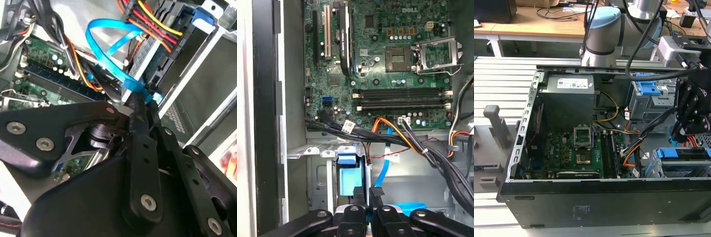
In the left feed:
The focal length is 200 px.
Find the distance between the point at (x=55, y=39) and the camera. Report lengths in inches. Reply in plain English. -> The camera is separated from the point at (x=55, y=39) by 9.5in.
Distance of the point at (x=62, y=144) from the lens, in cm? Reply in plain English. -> The point at (x=62, y=144) appears at a camera distance of 7.6cm.
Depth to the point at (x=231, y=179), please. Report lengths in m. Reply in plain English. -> The z-distance from the camera to the point at (x=231, y=179) is 0.399m.
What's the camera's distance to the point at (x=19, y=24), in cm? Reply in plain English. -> The z-distance from the camera to the point at (x=19, y=24) is 25.8cm.
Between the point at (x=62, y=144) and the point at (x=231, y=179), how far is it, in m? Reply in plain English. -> In the real scene, the point at (x=231, y=179) and the point at (x=62, y=144) are separated by 0.431m, point to point.
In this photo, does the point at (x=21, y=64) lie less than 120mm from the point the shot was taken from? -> No.
